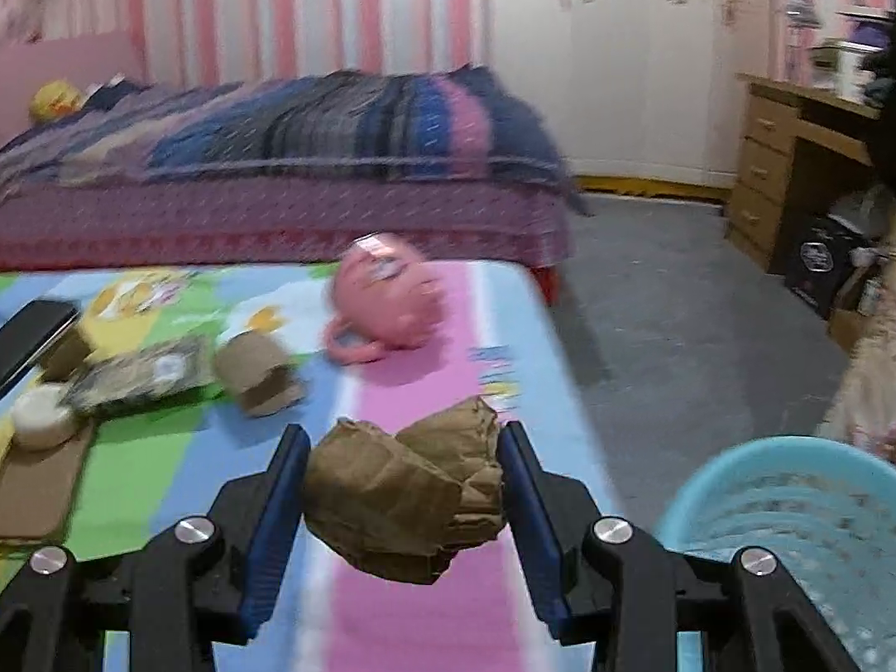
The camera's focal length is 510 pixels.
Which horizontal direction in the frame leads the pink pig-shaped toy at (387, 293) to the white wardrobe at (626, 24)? right
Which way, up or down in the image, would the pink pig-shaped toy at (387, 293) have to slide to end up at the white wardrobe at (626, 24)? up
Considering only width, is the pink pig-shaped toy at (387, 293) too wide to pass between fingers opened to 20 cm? No
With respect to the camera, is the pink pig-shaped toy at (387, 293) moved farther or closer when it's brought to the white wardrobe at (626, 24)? farther
